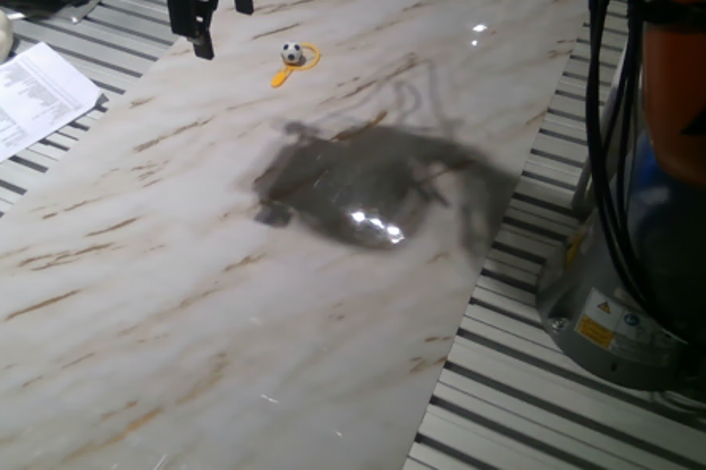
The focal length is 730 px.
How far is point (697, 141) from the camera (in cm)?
50.8
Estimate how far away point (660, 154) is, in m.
0.54
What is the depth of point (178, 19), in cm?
76.0
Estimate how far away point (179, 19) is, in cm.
76.3
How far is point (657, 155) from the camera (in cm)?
53.9
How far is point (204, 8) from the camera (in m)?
0.77
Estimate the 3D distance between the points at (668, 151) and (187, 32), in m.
0.47
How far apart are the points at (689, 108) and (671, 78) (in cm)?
2.4
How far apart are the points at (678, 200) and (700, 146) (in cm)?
6.3
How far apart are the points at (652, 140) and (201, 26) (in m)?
0.46
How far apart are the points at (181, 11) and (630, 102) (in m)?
0.44
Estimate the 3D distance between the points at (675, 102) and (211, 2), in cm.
46.2
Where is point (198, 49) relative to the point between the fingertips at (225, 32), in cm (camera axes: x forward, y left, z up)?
-4.2, 2.4, -2.8
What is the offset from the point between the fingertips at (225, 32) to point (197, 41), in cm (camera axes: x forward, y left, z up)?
-5.3, 2.4, -2.1
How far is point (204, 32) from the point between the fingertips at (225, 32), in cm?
6.6
